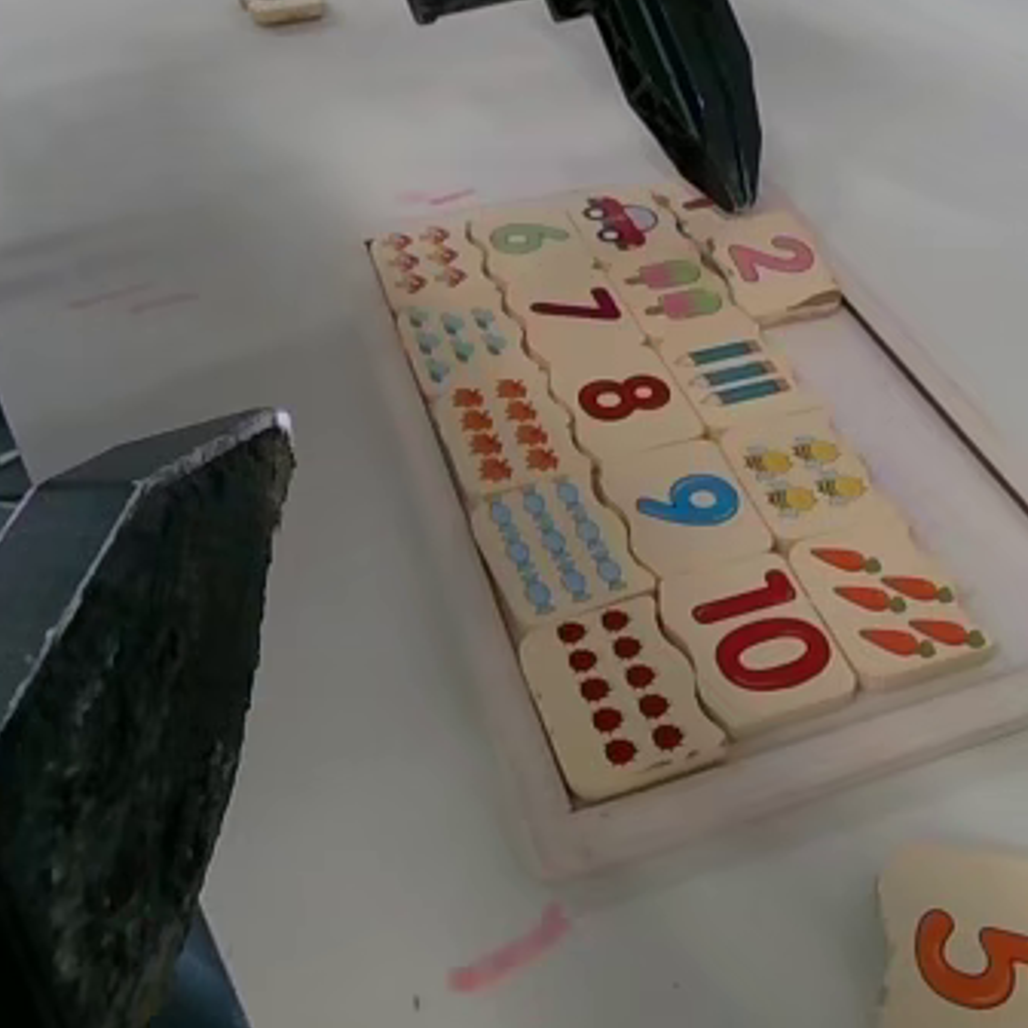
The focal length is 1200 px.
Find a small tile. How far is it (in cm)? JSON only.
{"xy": [607, 677], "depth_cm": 21.5}
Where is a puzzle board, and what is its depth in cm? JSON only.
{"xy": [873, 595], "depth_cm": 22.9}
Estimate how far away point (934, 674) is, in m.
0.218
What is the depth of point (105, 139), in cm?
38.9
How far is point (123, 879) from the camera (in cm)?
6.8
